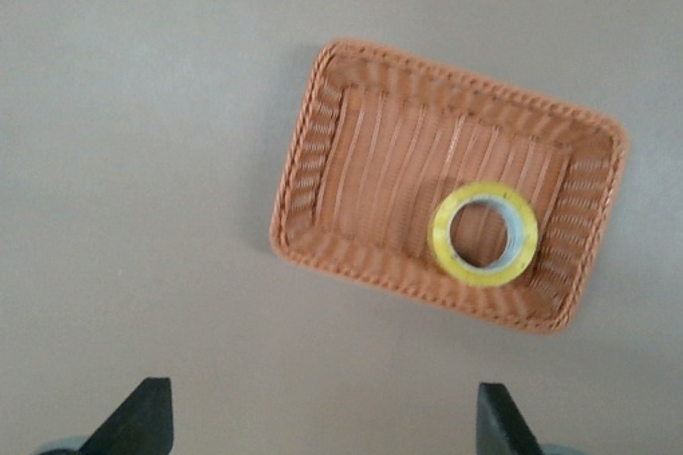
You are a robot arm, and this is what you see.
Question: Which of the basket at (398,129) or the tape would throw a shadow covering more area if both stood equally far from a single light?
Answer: The basket.

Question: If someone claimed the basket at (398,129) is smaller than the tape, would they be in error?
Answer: Yes.

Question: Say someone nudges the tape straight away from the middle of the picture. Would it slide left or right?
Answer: Right.

